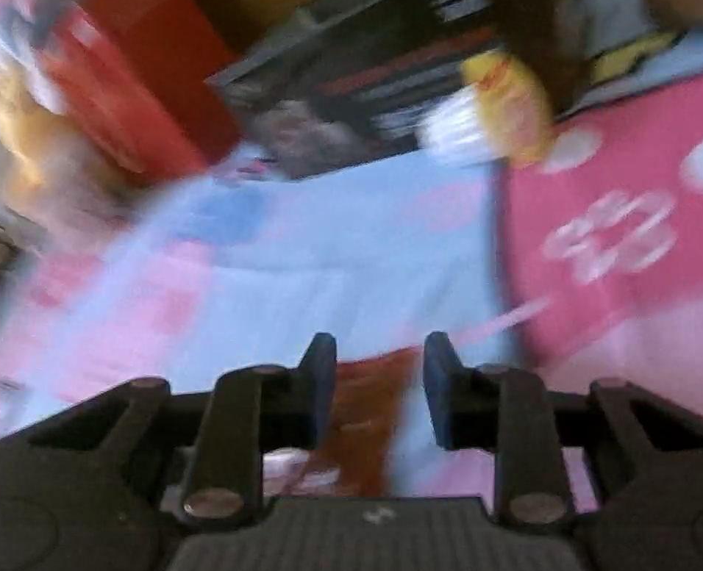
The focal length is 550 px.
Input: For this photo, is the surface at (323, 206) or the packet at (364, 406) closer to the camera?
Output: Closer: the packet at (364, 406)
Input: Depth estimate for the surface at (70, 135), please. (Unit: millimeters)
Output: Somewhere near 565 mm.
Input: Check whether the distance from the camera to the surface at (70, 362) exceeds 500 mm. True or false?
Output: false
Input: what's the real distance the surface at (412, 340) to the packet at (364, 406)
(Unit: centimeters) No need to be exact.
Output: Around 3 cm, point to point.
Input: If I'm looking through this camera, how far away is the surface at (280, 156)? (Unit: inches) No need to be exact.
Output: Depth: 13 in.
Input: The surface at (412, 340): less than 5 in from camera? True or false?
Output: false
